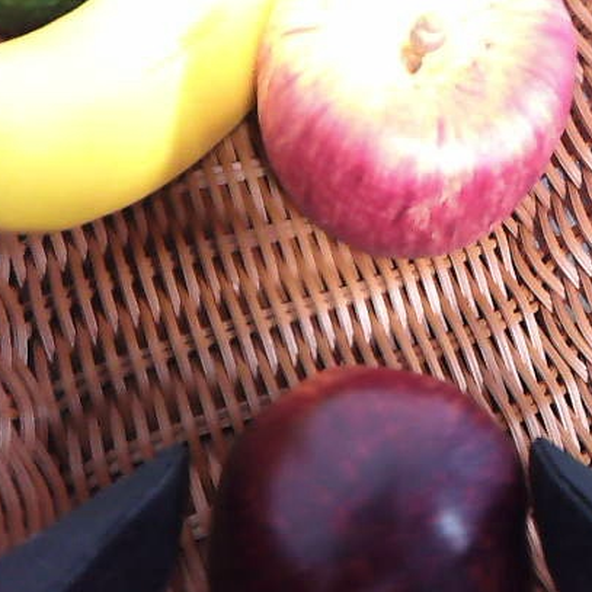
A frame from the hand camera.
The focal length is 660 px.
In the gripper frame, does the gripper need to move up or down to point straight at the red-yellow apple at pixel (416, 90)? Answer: It's up in the gripper's frame.
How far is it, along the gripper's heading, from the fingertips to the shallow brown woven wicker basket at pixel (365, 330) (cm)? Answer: 5.7 centimeters.
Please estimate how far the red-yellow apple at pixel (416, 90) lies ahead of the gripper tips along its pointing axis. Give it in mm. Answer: Around 28 millimeters to go.
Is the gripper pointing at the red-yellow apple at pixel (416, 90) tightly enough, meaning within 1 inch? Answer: Nope
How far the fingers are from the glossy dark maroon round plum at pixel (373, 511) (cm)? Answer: roughly 2.3 centimeters
